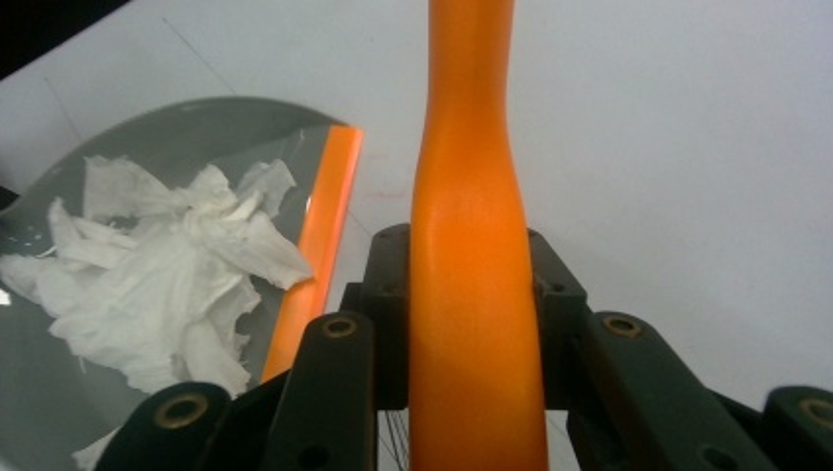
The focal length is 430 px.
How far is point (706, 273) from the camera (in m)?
0.16
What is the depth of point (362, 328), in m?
0.07
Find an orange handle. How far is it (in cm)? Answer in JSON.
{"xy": [478, 428], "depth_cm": 6.8}
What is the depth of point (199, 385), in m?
0.06
